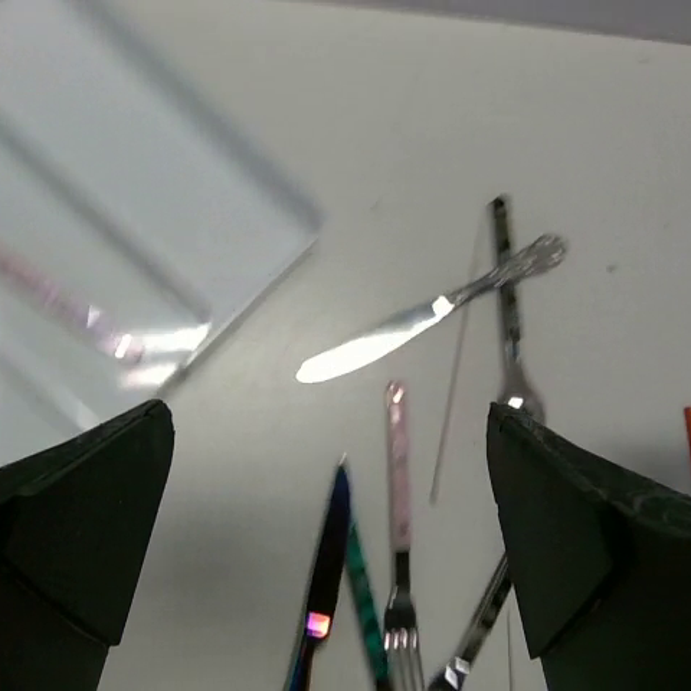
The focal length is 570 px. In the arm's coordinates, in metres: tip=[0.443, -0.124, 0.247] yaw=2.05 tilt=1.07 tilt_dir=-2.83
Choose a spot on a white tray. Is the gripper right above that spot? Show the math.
White tray: at (62, 140)
Where the gripper would land: (233, 431)
Offset right in the picture: about -0.118 m
Offset up in the picture: about 0.185 m
Picture right, in the arm's axes = (cos(yaw), sin(yaw)) = (cos(2.05), sin(2.05)) = (-0.461, 0.887)
Picture up, in the arm's axes = (-sin(yaw), cos(yaw)) = (-0.887, -0.461)
Move = offset right * picture right + offset up * picture up = -0.118 * (-0.461, 0.887) + 0.185 * (-0.887, -0.461) = (-0.110, -0.190) m
Goal = tip + move = (0.443, -0.124) + (-0.110, -0.190) = (0.333, -0.314) m
Length of the move = sqrt((-0.110)^2 + (-0.190)^2) = 0.220 m
Lined up (within 0.02 m)? 0.220 >= 0.02, so no
